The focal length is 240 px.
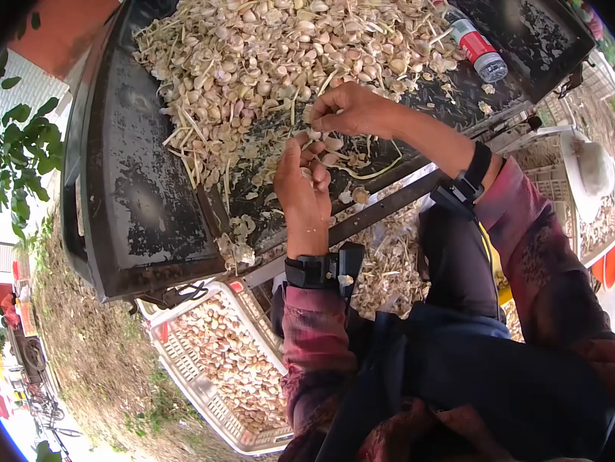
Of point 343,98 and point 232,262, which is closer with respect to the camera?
point 343,98

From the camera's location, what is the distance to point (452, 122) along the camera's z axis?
0.30m

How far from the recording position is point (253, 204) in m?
0.37

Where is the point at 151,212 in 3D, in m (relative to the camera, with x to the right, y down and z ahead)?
(-0.193, -0.024, 0.247)

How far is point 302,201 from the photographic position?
0.28 meters

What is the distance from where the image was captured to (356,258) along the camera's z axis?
11.60 inches

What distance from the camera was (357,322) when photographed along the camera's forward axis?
40.7cm

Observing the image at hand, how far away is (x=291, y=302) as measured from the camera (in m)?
0.29

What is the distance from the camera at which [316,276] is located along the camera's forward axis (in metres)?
0.28

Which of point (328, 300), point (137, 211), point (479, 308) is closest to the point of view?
point (137, 211)

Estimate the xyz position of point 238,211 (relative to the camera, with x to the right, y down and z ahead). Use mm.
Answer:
(-115, -33, 380)

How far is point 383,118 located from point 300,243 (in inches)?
6.91

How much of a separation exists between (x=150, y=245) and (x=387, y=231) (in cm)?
68.3

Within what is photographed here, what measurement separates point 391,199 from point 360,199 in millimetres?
45

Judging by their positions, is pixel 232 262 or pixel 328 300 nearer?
pixel 328 300

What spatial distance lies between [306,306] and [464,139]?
0.28m

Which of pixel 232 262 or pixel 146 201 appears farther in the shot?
pixel 232 262

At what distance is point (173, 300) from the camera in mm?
231

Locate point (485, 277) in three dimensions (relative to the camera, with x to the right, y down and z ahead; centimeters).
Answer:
(32.8, 8.5, 33.7)

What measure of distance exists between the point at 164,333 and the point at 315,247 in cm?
62.5

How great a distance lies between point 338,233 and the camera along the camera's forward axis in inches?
13.21

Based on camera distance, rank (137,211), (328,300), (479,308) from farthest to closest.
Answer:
(479,308) > (328,300) > (137,211)

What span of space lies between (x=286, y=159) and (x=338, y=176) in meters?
0.09
